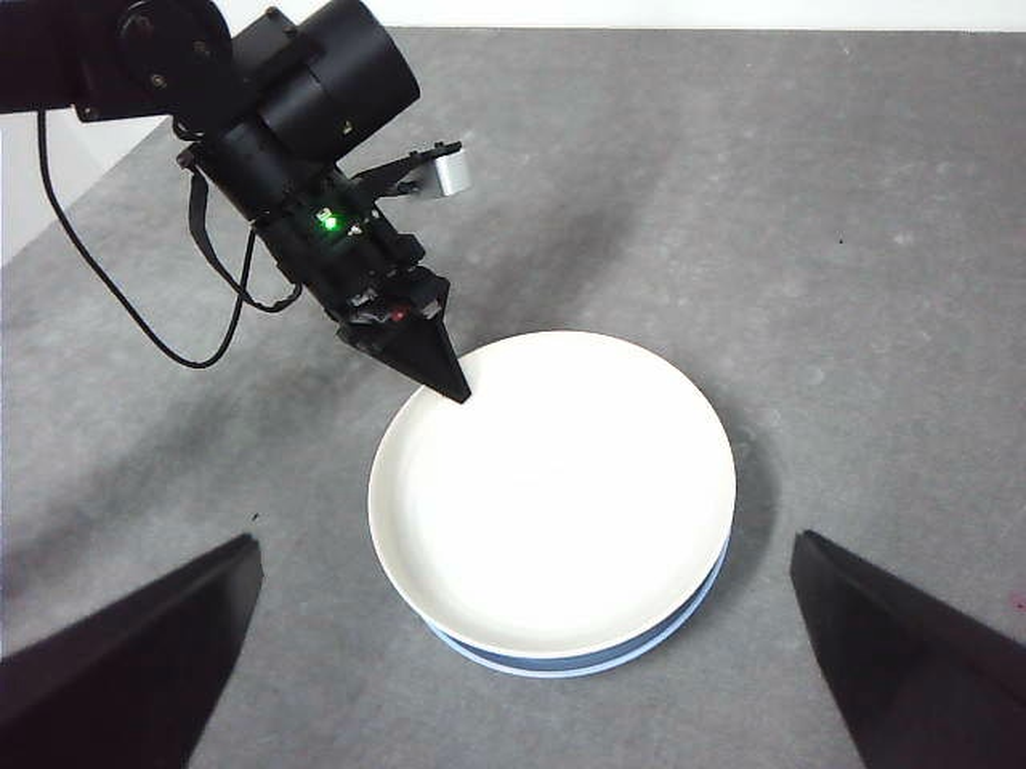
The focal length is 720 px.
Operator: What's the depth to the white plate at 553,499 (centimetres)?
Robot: Approximately 42.8 centimetres.
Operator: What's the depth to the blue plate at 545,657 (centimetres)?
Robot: Approximately 35.9 centimetres.
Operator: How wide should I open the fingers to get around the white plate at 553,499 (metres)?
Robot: Approximately 0.202 metres.
